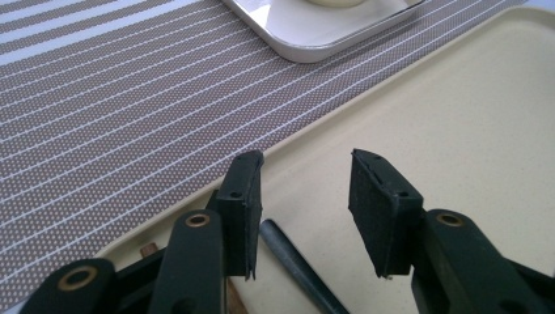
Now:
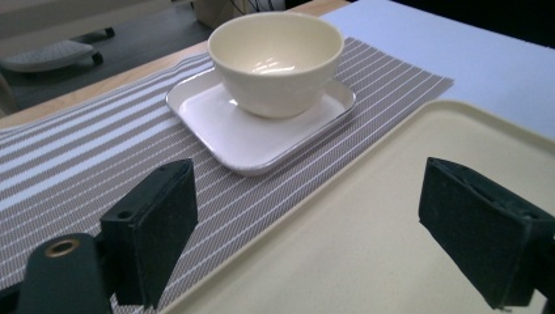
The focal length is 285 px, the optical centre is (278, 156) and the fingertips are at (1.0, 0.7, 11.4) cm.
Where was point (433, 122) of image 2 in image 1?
[510, 33]
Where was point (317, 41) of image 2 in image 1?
out of view
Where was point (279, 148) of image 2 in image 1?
[333, 36]
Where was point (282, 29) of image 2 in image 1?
out of view
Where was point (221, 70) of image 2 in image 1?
out of view
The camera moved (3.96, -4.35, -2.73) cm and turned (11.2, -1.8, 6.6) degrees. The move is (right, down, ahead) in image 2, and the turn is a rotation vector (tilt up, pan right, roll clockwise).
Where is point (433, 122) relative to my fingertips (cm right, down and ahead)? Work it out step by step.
In image 1: (510, 33)
Lens distortion: small
Corrected for the turn = (510, 33) rotated by (-11.2, 1.8, -6.6) degrees = (496, 68)
Disparity in x = 496 - 433 = 63 px
Pixels from centre = 496 - 278 = 218 px
Depth = (focal length * move right - pixels from centre * move ahead) / disparity = (285 * 3.96 - 218 * (-2.73)) / 63 = (1128.6 - (-595.14)) / 63 = 1723.74 / 63 = 27.4 cm
Right of the camera: about 15.1 cm
Down from the camera: about -3.3 cm
Offset = (right, down, depth) - fingertips = (15.1, -3.3, 27.4) - (1.0, 0.7, 11.4) = (14.1, -4.0, 16.0) cm
Between the fingers? no
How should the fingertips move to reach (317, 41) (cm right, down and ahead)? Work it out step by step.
In image 1: out of view, so can't triangulate
Depth by eye: about 28.6 cm
Right of the camera: about 3.9 cm
Down from the camera: about -11.7 cm
Offset = (right, down, depth) - fingertips = (3.9, -11.7, 28.6) - (1.0, 0.7, 11.4) = (2.9, -12.4, 17.2) cm
Between the fingers? no
